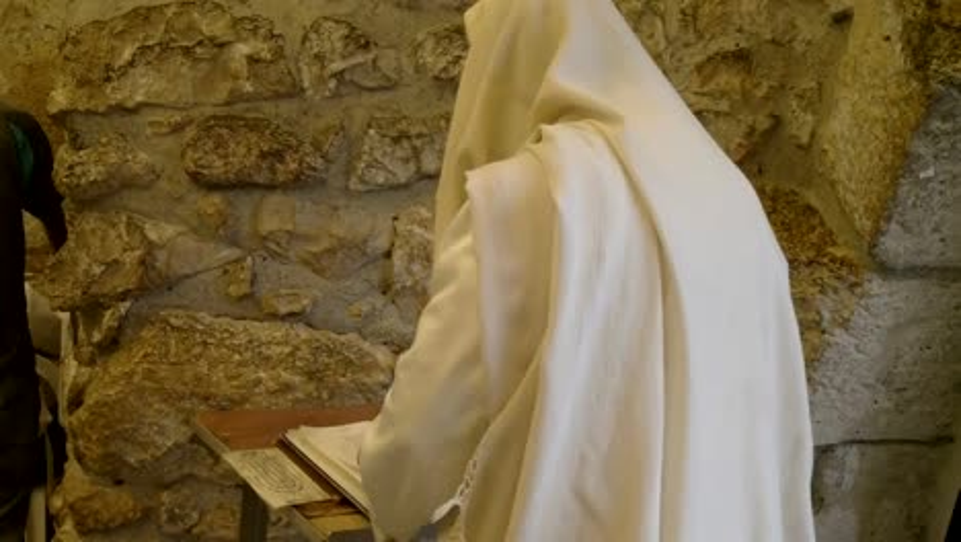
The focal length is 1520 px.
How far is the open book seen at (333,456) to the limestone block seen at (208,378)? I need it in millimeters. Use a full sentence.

Measured point to point, the open book seen at (333,456) and the limestone block seen at (208,378) are 842 millimeters apart.

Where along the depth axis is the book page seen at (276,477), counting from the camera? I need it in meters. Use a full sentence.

The camera is separated from the book page seen at (276,477) by 2.469 meters.

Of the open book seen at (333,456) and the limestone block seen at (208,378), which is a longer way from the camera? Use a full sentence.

Out of the open book seen at (333,456) and the limestone block seen at (208,378), the one further from the camera is the limestone block.

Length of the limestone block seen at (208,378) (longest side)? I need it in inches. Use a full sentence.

The longest side of the limestone block seen at (208,378) is approximately 27.7 inches.

